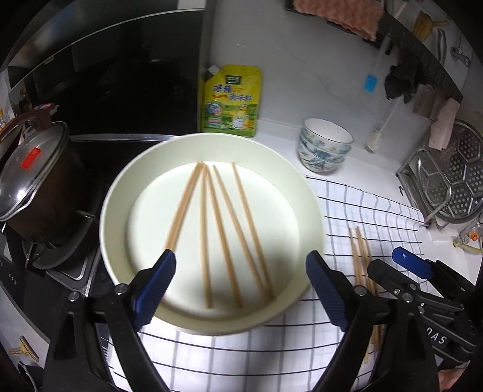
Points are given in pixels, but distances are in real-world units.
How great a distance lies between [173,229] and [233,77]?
332 millimetres

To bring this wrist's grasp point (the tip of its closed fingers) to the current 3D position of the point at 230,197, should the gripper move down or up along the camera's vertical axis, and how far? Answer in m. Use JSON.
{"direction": "up", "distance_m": 0.042}

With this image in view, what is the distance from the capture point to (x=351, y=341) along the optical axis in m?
0.044

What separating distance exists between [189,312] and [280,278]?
0.411 ft

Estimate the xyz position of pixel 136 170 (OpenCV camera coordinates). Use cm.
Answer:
(-15.8, -4.8, 24.2)

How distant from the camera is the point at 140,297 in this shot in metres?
0.067

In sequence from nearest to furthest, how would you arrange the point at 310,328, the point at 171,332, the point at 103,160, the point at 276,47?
the point at 171,332 → the point at 310,328 → the point at 276,47 → the point at 103,160

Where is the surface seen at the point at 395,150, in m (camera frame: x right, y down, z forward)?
(0.502, -0.168, 0.427)

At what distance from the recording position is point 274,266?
0.238 metres

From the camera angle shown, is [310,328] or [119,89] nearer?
[310,328]

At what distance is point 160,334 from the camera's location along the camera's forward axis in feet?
0.578

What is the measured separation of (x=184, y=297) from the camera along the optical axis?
0.195 m

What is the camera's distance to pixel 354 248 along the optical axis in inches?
11.60

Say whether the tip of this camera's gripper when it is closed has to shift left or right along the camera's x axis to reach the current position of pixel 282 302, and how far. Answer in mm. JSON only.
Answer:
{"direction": "right", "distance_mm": 46}

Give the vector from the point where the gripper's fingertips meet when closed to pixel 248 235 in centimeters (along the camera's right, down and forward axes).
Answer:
(1.0, 1.3, 12.9)

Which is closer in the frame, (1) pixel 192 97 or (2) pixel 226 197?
(2) pixel 226 197

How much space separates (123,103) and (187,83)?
6.49 inches

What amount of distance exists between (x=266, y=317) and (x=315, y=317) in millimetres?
121

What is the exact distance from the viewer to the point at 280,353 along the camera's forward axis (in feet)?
0.602

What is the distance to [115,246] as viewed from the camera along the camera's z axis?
18.9cm

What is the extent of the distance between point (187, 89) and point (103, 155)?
25.3 cm

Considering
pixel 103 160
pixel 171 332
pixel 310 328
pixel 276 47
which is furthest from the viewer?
pixel 103 160

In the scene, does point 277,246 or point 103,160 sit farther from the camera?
point 103,160

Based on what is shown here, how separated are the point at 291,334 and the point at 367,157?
1.719 feet

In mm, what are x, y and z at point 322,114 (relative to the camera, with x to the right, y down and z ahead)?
(206, -219, 396)

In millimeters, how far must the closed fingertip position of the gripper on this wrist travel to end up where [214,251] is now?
118

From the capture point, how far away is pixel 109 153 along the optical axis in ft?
1.142
